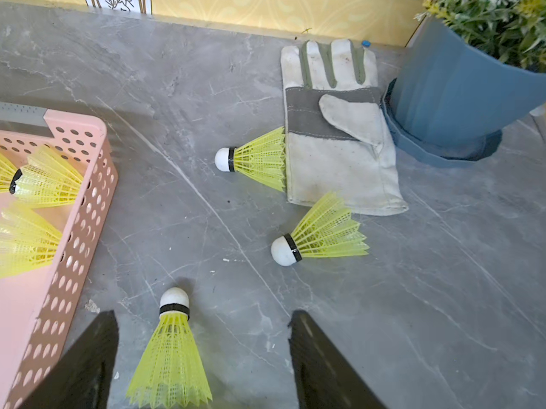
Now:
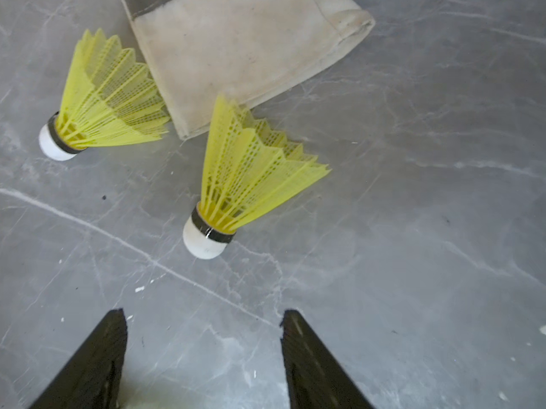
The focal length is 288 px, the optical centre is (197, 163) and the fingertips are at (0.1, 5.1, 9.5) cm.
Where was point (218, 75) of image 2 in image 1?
[321, 183]
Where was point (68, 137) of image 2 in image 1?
[237, 161]
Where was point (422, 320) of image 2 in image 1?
[380, 369]
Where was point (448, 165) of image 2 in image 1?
[420, 298]
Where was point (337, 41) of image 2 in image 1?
[386, 206]
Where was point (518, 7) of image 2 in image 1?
[476, 247]
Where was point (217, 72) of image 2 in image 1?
[321, 181]
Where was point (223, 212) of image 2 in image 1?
[307, 241]
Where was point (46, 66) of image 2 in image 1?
[227, 121]
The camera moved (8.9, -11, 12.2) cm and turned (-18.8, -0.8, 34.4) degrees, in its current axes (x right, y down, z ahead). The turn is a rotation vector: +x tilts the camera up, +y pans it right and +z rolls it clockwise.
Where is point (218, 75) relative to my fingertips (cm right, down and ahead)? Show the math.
Same point in image 1: (321, 183)
Lens distortion: small
With the camera's turn undone = (321, 183) rotated by (18.8, 0.8, -34.4) degrees = (295, 10)
Disparity in x = 295 - 218 = 77 px
Pixels from centre = 295 - 197 = 98 px
Depth = (focal length × move right - pixels from centre × move ahead) / disparity = (288 × 8.9 - 98 × 12.2) / 77 = (2563.2 - 1195.6) / 77 = 1367.6 / 77 = 17.8 cm
Right of the camera ≈ 1.3 cm
Down from the camera ≈ -5.1 cm
Offset = (right, down, depth) - fingertips = (1.3, -5.1, 17.8) - (0.1, 5.1, 9.5) = (1.2, -10.2, 8.3) cm
Is that point where the fingertips would close? no
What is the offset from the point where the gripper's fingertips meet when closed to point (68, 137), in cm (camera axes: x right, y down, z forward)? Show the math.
Same point in image 1: (237, 161)
Lens distortion: small
With the camera's turn undone = (237, 161) rotated by (18.8, 0.8, -34.4) degrees = (206, 43)
Disparity in x = 206 - 68 = 138 px
Pixels from centre = 206 - 197 = 9 px
Depth = (focal length × move right - pixels from centre × move ahead) / disparity = (288 × 8.9 - 9 × 12.2) / 138 = (2563.2 - 109.8) / 138 = 2453.4 / 138 = 17.8 cm
Right of the camera = (x - centre x) × depth / focal length = (68 - 197) × 17.8 / 288 = -8.0 cm
Down from the camera = (y - centre y) × depth / focal length = (137 - 163) × 17.8 / 288 = -1.6 cm
Offset = (right, down, depth) - fingertips = (-8.0, -1.6, 17.8) - (0.1, 5.1, 9.5) = (-8.1, -6.7, 8.3) cm
Is that point where the fingertips would close? no
